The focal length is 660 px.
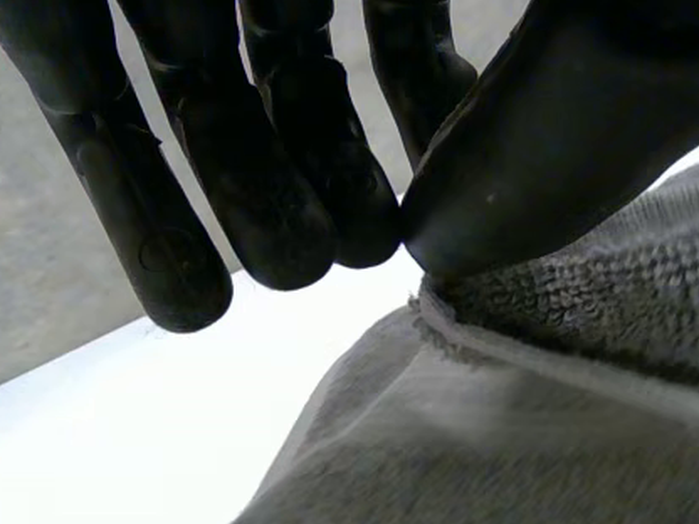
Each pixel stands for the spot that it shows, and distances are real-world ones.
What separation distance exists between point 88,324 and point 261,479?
407mm

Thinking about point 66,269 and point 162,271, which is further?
point 66,269

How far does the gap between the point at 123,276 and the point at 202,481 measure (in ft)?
1.272

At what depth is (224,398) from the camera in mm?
403

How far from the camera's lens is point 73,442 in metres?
0.414

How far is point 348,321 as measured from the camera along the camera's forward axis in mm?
466

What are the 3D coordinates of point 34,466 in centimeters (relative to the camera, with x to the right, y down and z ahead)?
(-19.1, 12.5, 39.9)

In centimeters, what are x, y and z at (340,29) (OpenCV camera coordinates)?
(-0.9, -26.3, 77.5)

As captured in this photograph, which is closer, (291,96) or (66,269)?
(291,96)

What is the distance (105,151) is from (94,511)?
0.257m

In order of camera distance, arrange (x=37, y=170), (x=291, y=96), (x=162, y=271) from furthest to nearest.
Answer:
(x=37, y=170) > (x=291, y=96) > (x=162, y=271)

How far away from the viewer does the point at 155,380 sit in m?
0.476

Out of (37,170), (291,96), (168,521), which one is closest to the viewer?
(291,96)

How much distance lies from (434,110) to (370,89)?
2.236ft

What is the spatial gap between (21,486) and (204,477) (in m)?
0.134

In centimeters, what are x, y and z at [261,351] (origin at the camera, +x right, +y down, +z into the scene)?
(-6.1, 6.4, 46.3)

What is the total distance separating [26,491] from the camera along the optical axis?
366mm

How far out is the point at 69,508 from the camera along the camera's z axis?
331 mm

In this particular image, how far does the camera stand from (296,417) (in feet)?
1.132

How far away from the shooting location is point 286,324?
1.649ft

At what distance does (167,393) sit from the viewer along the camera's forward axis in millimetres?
442

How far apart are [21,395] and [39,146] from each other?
224mm
